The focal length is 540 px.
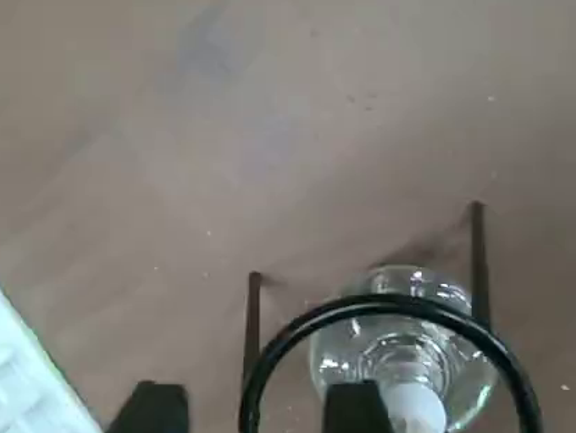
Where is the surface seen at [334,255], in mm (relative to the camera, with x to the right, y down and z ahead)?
(23, 19, 264)

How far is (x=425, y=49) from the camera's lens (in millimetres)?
246

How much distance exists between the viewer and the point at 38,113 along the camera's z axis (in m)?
0.28

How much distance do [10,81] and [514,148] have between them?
25.1 cm

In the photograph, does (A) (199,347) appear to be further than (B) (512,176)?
Yes

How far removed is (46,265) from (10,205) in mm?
37

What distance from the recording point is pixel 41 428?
295 millimetres

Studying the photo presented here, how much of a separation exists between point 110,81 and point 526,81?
7.78 inches

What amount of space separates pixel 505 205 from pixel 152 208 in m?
0.17

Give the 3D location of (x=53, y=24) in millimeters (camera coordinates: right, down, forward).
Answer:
(-117, -96, 271)

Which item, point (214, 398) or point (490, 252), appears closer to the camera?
point (490, 252)

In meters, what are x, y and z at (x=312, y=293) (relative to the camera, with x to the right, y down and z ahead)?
(0.012, 0.038, 0.268)

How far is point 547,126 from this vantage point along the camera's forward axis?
9.52 inches

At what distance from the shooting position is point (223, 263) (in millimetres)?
273

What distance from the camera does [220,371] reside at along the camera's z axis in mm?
281

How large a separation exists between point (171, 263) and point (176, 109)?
0.08 meters

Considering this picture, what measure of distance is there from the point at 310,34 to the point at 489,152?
0.10 metres

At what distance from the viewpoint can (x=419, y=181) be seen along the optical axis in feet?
0.83

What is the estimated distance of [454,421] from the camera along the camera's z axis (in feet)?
0.70

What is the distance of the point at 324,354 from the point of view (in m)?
0.22

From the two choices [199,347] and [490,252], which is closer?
[490,252]
